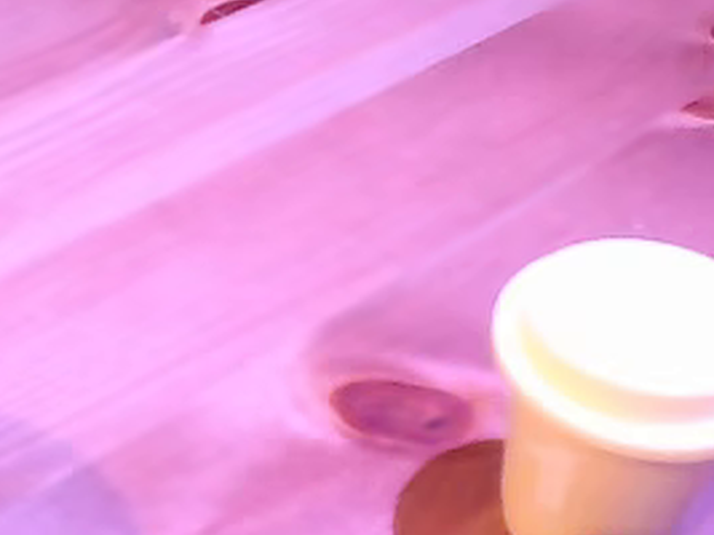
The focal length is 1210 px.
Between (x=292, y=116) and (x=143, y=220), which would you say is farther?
(x=292, y=116)

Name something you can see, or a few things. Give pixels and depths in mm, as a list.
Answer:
- capsule [637, 394]: 150 mm

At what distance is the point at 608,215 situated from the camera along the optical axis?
0.790 feet

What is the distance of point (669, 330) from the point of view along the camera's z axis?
0.515 ft

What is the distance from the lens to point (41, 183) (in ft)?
0.77

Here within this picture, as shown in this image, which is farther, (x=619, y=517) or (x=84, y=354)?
(x=84, y=354)

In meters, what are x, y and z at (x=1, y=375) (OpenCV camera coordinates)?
(-0.059, 0.018, 0.196)

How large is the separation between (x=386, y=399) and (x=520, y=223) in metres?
0.06

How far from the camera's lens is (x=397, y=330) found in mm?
212

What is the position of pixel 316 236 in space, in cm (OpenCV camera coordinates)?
(-0.8, -0.6, 22.9)

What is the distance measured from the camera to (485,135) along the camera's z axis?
258 mm

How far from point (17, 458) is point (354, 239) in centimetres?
7.8

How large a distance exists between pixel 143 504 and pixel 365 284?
6.2cm

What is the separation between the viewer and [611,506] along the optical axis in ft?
0.53

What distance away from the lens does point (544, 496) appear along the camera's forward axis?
0.17 metres

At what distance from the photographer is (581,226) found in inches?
9.34

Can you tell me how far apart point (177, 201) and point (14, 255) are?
0.03 m

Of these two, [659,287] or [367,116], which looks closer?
[659,287]
